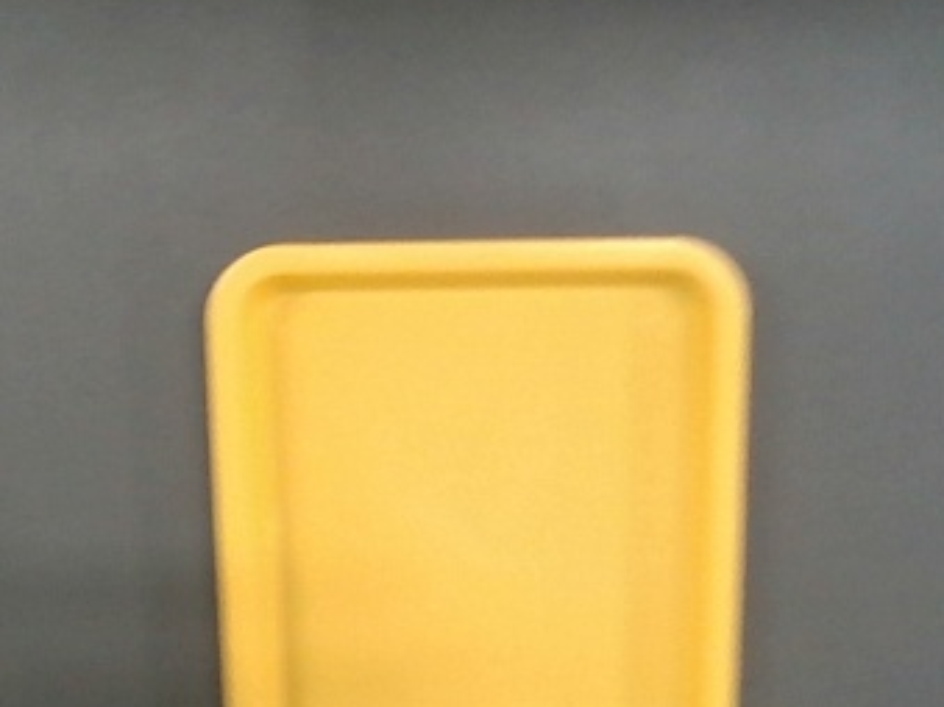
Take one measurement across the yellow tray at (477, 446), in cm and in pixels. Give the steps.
Physical size ≈ 26.8 cm
Edges: (218, 553), (739, 553)
Size in pixels = 739 − 218 = 521 px
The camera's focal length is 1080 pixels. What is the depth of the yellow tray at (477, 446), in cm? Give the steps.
Distance = focal length × physical size ÷ size in pixels = 1080 × 26.8 ÷ 521 = 55.6 cm
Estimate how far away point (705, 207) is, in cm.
54.9
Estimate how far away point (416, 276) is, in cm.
54.3
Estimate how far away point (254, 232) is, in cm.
56.1
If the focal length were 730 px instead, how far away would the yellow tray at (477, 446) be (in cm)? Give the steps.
Distance = focal length × physical size ÷ size in pixels = 730 × 26.8 ÷ 521 = 37.6 cm
